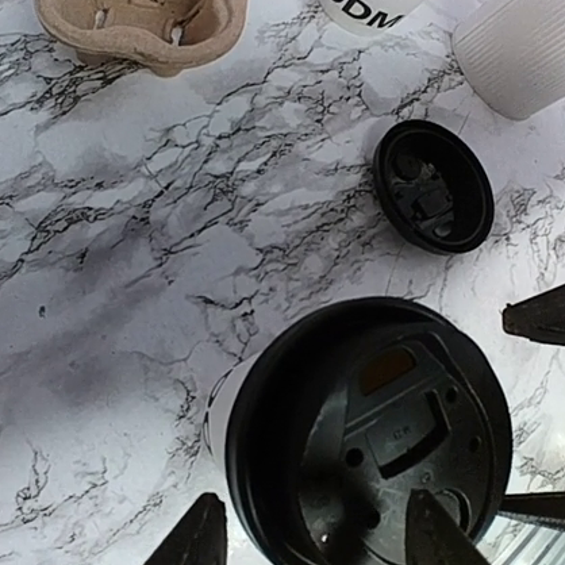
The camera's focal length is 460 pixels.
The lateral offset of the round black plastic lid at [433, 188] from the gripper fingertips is 3.1 inches to the right.
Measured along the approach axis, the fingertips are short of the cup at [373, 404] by 0.8 inches.
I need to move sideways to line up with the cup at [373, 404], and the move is 0.6 inches to the right.
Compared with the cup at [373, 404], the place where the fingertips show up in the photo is lower.
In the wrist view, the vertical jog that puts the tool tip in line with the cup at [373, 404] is 0.6 inches up.
